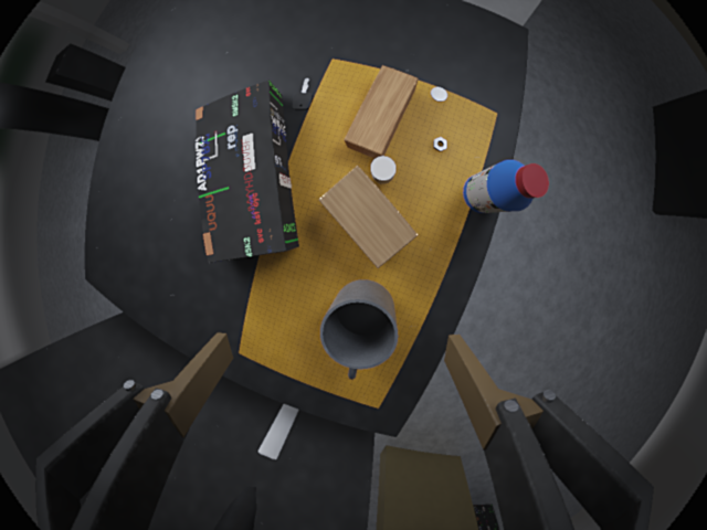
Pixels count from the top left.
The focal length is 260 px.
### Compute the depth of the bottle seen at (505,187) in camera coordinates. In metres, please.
roughly 0.200 metres

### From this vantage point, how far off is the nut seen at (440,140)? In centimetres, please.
roughly 29.3 centimetres

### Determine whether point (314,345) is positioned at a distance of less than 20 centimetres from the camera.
no

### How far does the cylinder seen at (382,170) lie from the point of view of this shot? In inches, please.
roughly 11.1 inches

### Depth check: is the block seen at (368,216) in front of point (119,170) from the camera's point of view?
yes

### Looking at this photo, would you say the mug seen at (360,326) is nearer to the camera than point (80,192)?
yes

